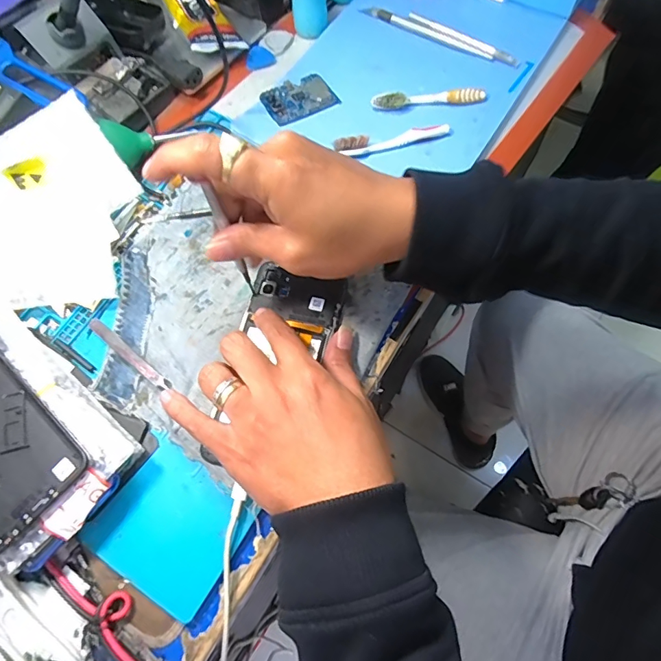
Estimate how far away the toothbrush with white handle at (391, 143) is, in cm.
39.3
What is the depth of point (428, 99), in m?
0.405
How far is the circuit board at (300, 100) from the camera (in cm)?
42.6
